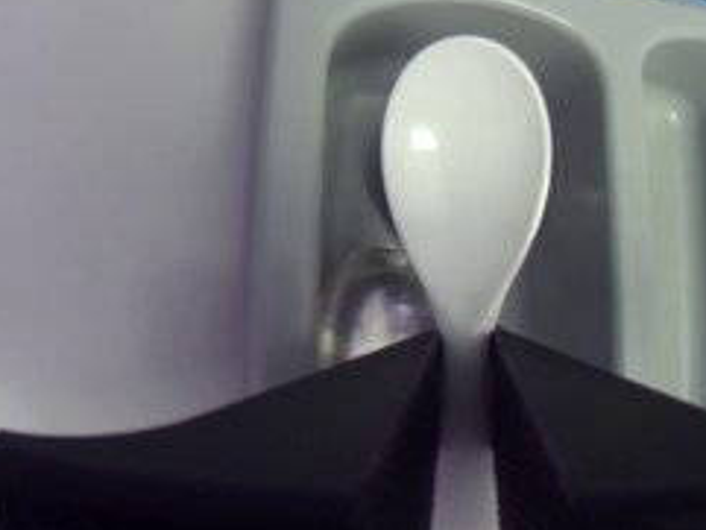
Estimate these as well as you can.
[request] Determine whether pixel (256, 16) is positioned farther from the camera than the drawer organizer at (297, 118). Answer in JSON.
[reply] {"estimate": true}
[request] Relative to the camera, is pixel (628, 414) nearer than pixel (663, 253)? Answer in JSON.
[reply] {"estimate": true}
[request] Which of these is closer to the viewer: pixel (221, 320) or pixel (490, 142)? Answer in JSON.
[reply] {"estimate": "pixel (490, 142)"}
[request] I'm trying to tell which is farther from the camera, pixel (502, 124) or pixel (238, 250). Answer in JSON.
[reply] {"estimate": "pixel (238, 250)"}
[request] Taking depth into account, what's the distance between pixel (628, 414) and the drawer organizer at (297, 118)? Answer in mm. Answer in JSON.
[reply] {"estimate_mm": 82}
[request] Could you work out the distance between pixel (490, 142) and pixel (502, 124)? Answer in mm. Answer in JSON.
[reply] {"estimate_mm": 4}
